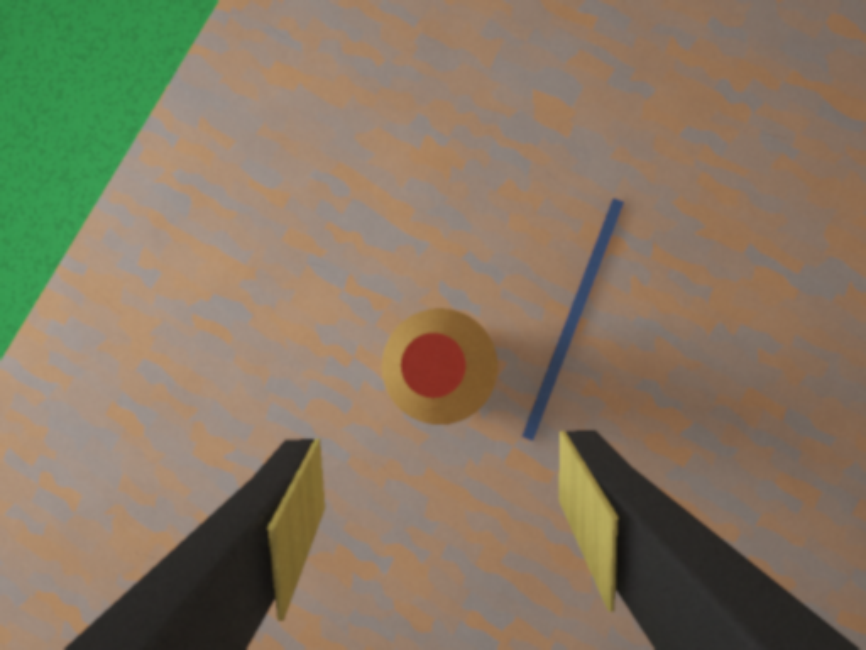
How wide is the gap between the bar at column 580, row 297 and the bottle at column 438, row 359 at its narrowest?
4.1 cm.
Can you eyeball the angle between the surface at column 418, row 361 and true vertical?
90 deg.
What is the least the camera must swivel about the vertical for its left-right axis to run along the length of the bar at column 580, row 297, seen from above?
68 deg.
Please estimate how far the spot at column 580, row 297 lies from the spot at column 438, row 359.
22.4 cm.
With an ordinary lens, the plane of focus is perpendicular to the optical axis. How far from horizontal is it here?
6 deg.
